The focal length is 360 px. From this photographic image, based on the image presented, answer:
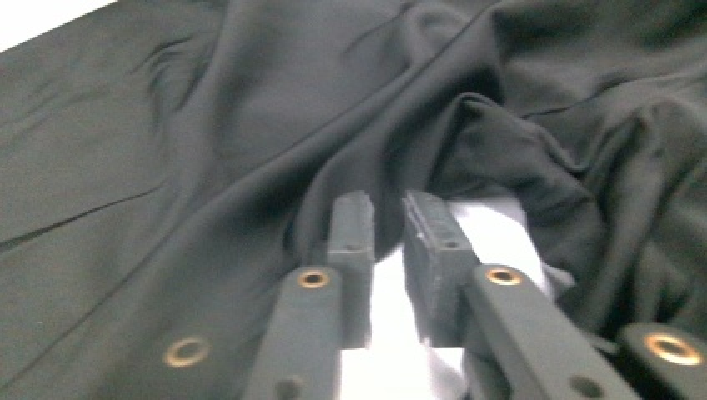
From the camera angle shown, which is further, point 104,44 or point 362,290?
point 104,44

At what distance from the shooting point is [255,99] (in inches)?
6.08

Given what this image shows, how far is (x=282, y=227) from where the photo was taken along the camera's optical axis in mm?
120

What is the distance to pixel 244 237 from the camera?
117 millimetres

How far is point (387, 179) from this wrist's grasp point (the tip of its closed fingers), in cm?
1.4

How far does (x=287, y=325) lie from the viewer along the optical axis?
0.057 m

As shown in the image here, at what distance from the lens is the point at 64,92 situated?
0.572ft

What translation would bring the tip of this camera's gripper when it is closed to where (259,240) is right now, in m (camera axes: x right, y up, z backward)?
(-0.039, -0.007, -0.006)

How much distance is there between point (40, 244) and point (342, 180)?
114mm

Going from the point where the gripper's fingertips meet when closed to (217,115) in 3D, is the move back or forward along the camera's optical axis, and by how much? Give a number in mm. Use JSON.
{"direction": "forward", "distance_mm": 40}

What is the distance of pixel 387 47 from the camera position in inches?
5.82

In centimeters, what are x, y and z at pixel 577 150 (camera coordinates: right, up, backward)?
(7.5, 1.6, -12.0)

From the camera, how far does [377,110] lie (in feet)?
0.403

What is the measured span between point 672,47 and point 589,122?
5.9 centimetres

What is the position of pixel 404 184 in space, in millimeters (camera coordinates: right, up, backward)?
(17, 5, -117)

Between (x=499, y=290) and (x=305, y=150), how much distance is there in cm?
7.6

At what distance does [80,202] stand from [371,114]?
0.389 ft

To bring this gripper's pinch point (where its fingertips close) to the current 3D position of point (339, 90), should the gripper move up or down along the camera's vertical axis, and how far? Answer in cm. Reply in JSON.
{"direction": "up", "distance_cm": 5.0}

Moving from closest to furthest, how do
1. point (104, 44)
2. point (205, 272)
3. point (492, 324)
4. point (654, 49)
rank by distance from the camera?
point (492, 324)
point (205, 272)
point (654, 49)
point (104, 44)

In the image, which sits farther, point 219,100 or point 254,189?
point 219,100

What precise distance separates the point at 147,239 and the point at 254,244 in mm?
44

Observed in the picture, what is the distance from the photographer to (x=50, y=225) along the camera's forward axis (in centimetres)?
13.6

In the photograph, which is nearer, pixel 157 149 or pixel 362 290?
pixel 362 290

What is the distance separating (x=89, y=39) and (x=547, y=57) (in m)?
0.218

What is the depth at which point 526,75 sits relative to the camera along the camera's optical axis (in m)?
0.141

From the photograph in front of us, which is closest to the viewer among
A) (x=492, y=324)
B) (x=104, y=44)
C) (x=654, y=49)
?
(x=492, y=324)

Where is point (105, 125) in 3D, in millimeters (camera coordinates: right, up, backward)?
(-114, 34, -166)
